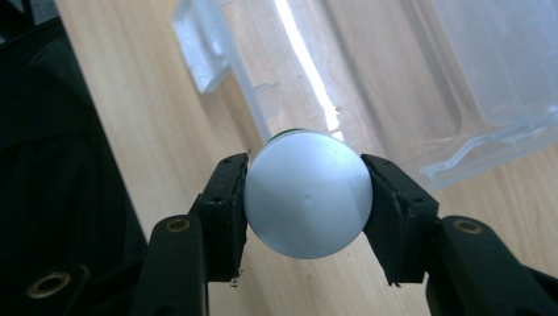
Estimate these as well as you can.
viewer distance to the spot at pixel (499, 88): 11 in
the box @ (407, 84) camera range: 11 in
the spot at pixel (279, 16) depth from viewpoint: 11 in
